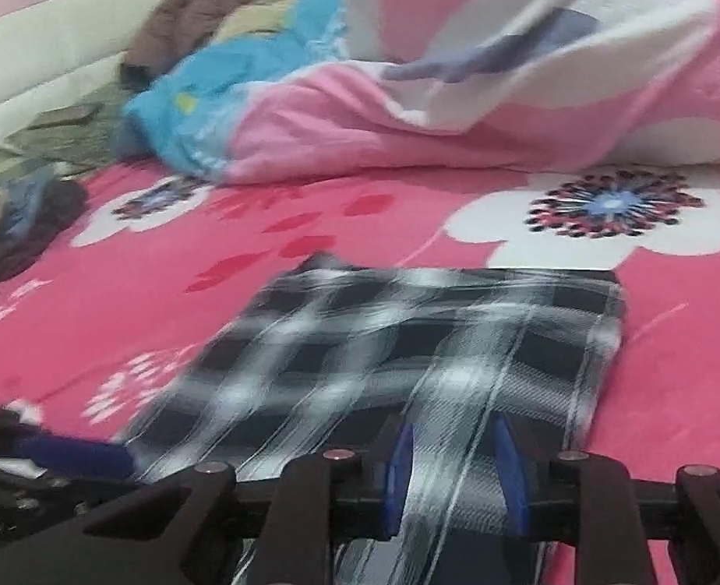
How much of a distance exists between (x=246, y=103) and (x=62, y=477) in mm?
605

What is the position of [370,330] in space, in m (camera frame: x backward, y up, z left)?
(-0.309, -0.020, -0.005)

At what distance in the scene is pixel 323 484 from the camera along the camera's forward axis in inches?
3.35

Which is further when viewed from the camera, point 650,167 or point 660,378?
point 650,167

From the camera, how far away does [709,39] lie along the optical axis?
1.176ft

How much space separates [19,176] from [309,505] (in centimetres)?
116.8

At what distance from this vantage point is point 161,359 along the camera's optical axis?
1.326 feet

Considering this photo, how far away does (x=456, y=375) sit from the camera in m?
0.245

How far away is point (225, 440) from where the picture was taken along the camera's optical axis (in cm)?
27.3

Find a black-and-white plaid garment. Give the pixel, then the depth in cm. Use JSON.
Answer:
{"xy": [409, 343], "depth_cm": 28.0}

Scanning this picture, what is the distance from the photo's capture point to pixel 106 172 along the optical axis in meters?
1.022

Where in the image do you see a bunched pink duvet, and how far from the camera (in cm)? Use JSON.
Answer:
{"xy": [673, 8], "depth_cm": 36.7}

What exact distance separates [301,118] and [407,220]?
0.219 m

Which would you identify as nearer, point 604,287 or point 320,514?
point 320,514

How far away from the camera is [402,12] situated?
556 mm

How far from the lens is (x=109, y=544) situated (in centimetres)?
6.6

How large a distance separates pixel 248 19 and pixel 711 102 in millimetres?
1170

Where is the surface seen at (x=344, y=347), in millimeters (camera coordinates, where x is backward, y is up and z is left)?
(-306, -28, 9)

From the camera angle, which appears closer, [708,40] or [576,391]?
[576,391]
